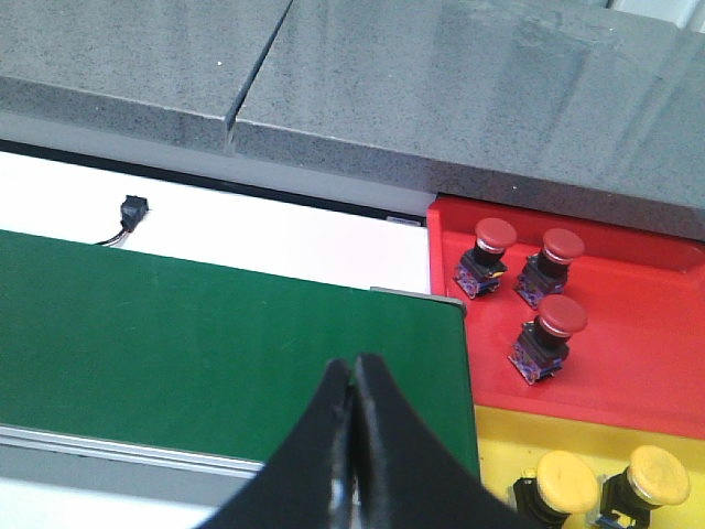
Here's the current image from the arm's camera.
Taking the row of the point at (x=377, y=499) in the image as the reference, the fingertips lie above it.
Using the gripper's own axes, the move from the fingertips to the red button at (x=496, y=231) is 12.7 cm right, 8.5 cm down and 36.9 cm forward.
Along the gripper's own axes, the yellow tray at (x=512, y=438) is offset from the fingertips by 12.2 cm right, 21.3 cm down and 24.9 cm forward.
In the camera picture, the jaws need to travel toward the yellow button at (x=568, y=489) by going down.
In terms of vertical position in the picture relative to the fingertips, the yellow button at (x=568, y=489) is further down.
